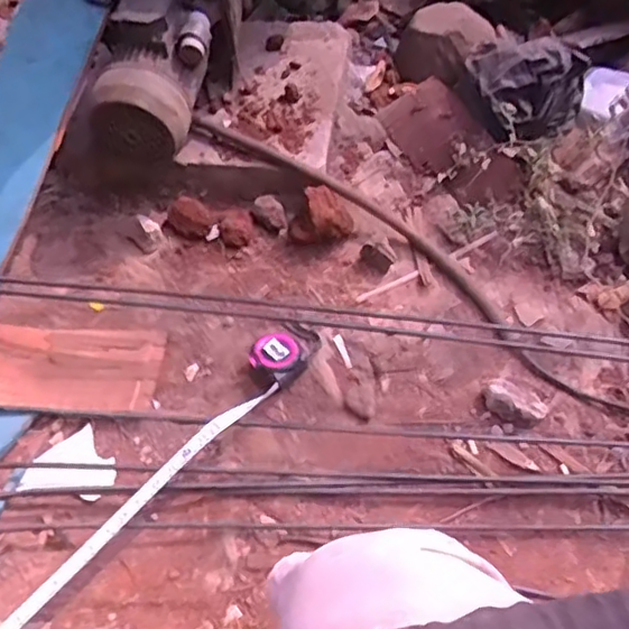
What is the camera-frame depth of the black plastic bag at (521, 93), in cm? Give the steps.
Edge pixels: (467, 67), (589, 67)
Physical size across the view ≈ 19.2 cm
Size in pixels = 589 - 467 = 122 px
Focal length ≈ 680 px
Depth = focal length * physical size / size in pixels = 680 * 19.2 / 122 = 107.0 cm
